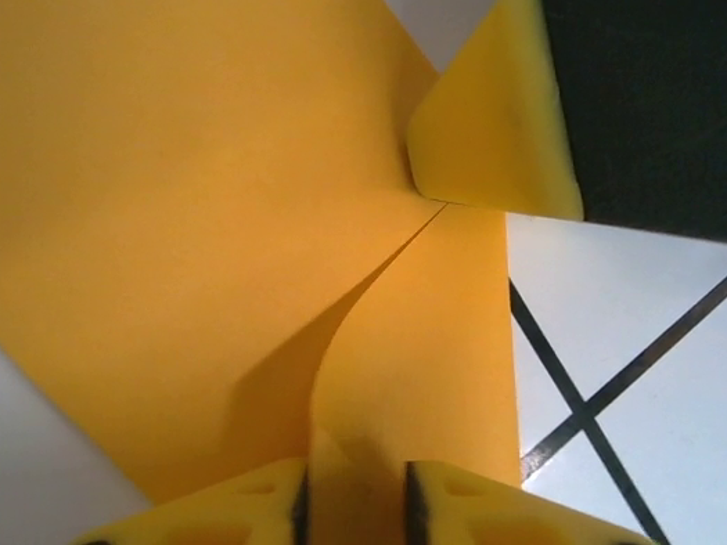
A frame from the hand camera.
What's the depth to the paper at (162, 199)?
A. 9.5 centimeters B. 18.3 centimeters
A

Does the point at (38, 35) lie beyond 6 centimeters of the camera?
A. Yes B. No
A

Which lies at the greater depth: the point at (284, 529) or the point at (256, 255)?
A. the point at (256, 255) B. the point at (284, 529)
A

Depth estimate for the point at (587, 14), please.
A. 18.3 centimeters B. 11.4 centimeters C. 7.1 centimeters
C

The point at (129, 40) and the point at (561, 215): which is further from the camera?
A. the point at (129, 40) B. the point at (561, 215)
A

